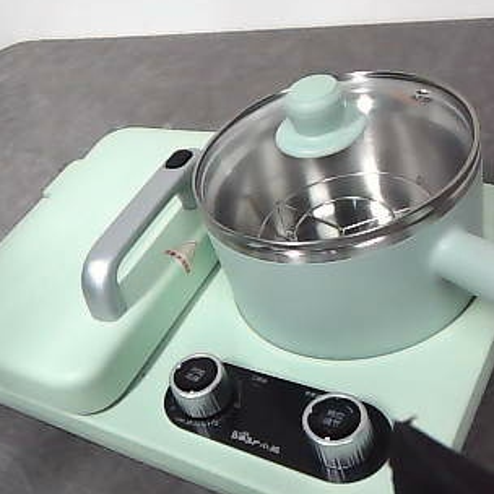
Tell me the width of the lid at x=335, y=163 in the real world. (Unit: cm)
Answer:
9.7
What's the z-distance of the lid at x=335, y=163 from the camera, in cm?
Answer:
40.0
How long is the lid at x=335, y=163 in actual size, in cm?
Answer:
15.4
